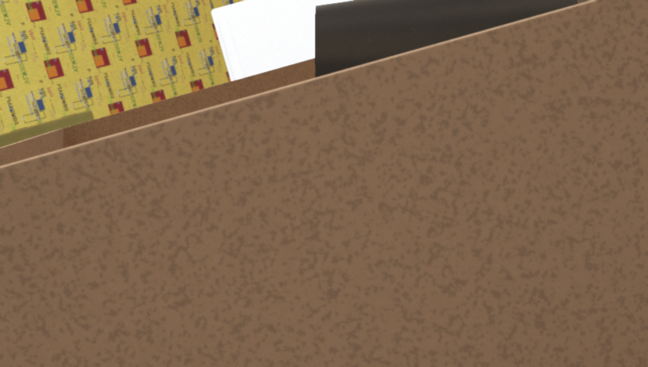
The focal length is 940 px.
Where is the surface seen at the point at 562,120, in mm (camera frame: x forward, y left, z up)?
(127, -32, 9)

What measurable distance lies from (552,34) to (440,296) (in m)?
0.04

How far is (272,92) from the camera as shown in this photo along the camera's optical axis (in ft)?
0.41

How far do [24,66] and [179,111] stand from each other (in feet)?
11.49

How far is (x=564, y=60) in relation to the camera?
12.6 cm

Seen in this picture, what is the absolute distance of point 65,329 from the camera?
0.12m

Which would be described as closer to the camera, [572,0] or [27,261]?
[27,261]

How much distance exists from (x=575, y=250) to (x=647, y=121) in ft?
0.07

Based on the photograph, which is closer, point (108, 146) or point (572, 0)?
point (108, 146)

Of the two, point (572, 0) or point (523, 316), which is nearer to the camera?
point (523, 316)

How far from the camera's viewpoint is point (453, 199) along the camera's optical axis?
0.417 feet

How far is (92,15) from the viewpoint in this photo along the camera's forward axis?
4.04 metres

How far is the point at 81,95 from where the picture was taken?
12.977 feet

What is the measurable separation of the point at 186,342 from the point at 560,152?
5.7 cm

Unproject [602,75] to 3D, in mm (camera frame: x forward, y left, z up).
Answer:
(126, -38, 15)

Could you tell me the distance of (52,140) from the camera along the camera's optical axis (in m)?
0.46

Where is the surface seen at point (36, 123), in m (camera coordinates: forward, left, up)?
(3.787, 1.162, 0.242)

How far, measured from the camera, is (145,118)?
1.607 feet

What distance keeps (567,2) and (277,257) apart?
0.842ft

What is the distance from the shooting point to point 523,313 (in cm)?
13.0

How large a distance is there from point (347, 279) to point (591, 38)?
46 mm
